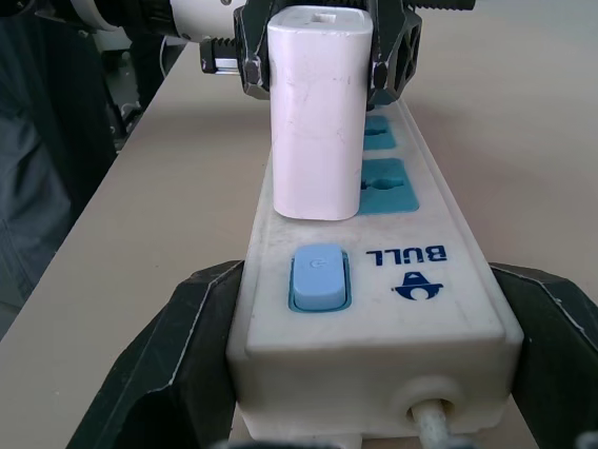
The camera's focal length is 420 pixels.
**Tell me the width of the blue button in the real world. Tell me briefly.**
Around 1.2 cm, I'd say.

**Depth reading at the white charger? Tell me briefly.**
Somewhere near 9.4 cm.

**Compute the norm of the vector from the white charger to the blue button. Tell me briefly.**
Around 3.8 cm, point to point.

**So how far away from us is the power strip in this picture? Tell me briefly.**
I'd estimate 8.2 cm.

